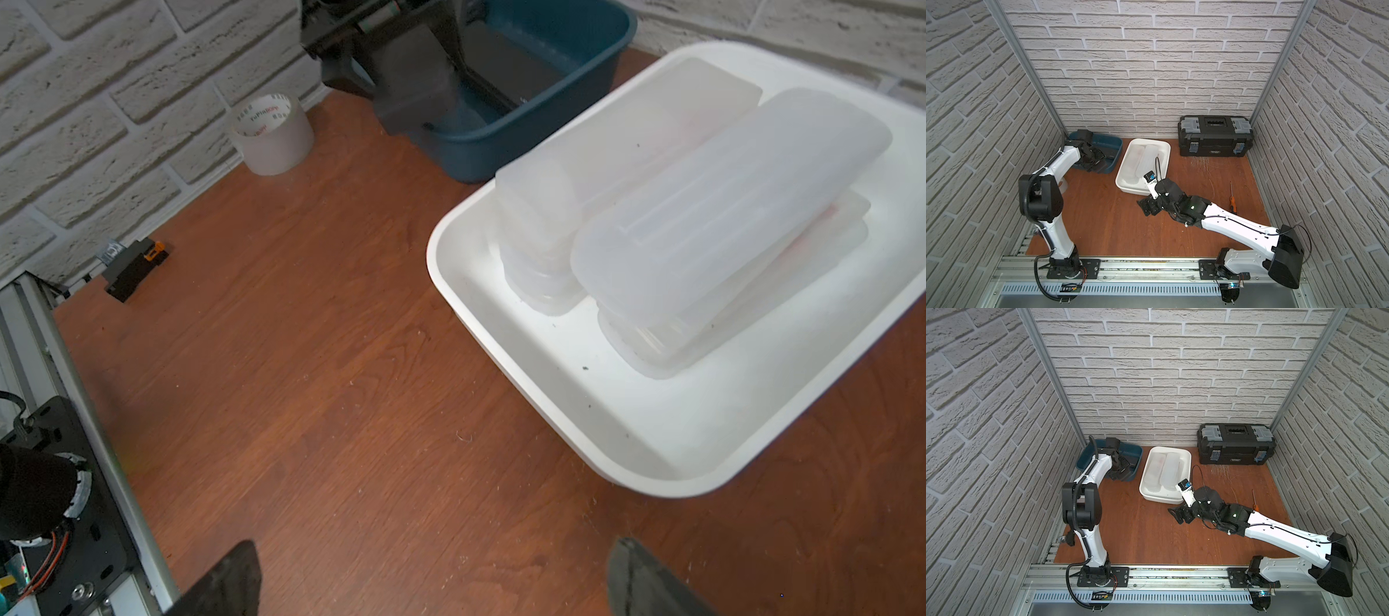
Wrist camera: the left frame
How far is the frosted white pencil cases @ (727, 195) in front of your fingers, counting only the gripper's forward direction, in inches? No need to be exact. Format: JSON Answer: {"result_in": 8}
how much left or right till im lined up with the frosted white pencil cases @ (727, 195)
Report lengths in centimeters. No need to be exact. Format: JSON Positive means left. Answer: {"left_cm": -19}
